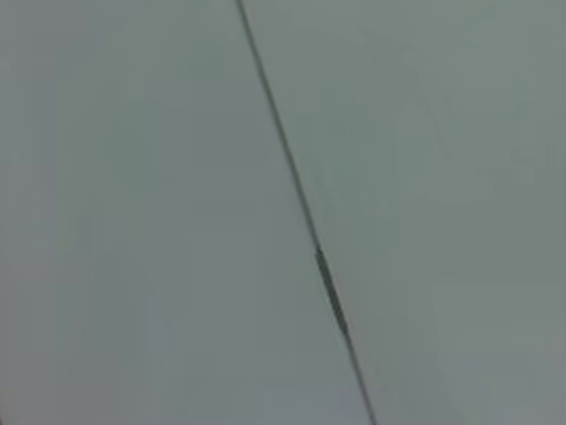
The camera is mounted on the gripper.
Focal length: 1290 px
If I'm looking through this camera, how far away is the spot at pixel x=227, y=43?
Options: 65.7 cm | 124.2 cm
65.7 cm
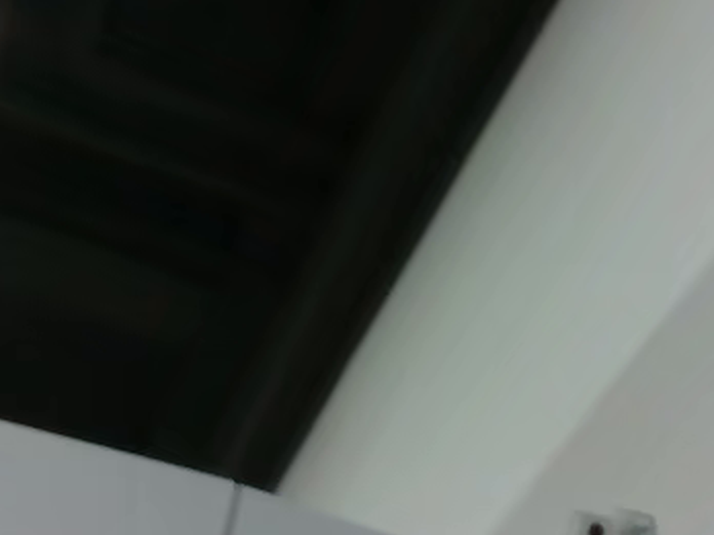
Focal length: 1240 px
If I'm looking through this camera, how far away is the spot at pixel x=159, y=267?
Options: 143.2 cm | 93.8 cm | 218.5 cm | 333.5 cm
333.5 cm
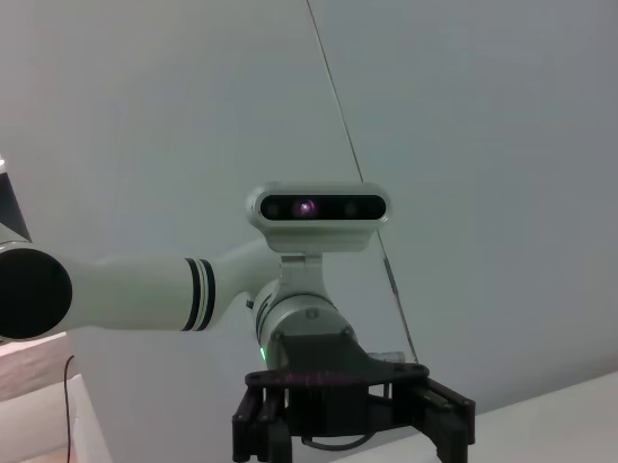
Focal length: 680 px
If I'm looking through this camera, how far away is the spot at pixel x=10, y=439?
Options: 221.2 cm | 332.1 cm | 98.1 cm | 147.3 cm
221.2 cm
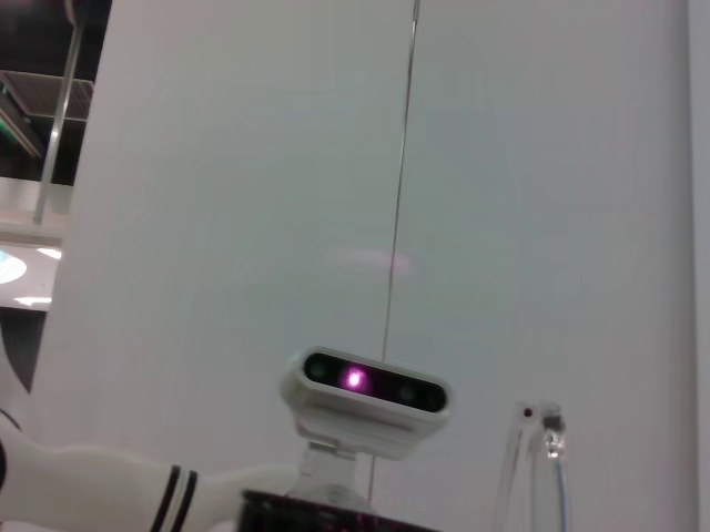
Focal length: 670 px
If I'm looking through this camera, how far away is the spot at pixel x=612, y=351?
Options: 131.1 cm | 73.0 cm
73.0 cm
